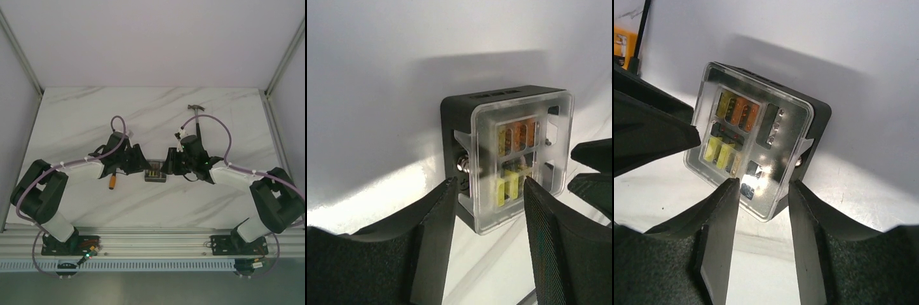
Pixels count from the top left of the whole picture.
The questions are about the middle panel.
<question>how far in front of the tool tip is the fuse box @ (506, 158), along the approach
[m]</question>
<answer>Estimated 0.017 meters.</answer>
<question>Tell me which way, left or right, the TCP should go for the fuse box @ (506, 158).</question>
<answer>Right.</answer>
